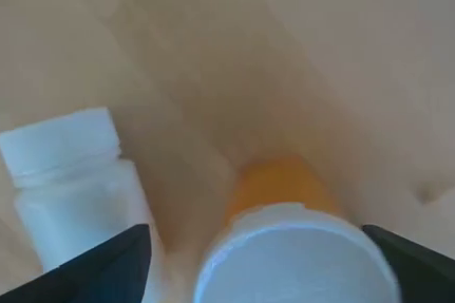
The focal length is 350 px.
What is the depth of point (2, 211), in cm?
14.7
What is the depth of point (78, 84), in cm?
12.7
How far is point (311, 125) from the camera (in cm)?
12.5
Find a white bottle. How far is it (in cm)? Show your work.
Pixel: (77, 201)
Edges: (31, 237), (144, 199)
Apparent size = √((144 − 31)² + (237 − 199)²) = 119 px
Physical size ≈ 3.8 cm
Distance = focal length × physical size / apparent size = 350 × 3.8 / 119 = 11.2 cm
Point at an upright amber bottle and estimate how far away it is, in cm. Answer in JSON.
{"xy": [288, 269], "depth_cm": 7.1}
